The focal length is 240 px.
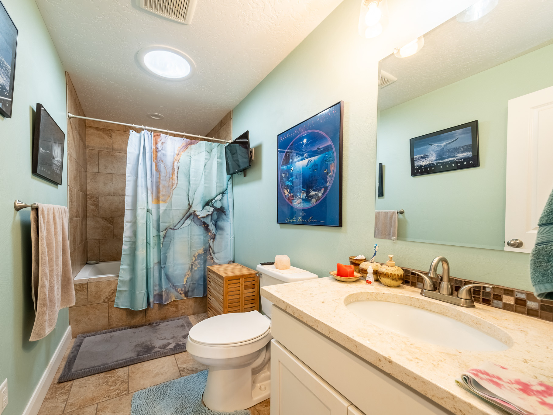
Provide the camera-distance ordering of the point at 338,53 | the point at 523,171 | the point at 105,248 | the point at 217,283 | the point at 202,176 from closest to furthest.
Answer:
the point at 523,171, the point at 338,53, the point at 217,283, the point at 202,176, the point at 105,248

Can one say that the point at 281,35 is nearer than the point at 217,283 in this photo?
Yes

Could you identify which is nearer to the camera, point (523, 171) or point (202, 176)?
point (523, 171)

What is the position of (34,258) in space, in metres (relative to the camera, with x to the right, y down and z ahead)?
(-1.18, 0.25, 1.14)

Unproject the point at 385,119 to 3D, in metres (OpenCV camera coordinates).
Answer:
(0.52, -0.42, 1.16)

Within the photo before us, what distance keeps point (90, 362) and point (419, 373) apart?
2228mm

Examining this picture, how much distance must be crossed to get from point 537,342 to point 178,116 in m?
3.38

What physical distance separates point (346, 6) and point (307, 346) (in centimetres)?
174

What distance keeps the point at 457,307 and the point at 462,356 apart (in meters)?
0.33

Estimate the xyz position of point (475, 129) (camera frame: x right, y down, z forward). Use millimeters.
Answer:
(697, -274, 850)

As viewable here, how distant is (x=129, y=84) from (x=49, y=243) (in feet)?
5.57

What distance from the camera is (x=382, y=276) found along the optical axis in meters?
1.03

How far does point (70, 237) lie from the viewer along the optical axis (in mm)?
2069

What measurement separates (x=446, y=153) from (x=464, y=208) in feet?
0.71

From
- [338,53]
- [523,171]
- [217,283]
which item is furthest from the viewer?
[217,283]

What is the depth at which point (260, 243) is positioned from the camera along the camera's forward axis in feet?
7.27

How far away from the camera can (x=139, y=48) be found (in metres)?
1.76

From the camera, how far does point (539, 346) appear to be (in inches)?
22.3

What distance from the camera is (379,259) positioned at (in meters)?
1.16

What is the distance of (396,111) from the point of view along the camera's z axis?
1.11 metres

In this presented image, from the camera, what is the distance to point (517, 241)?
2.50 feet

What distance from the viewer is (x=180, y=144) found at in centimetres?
248

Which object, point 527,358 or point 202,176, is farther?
point 202,176
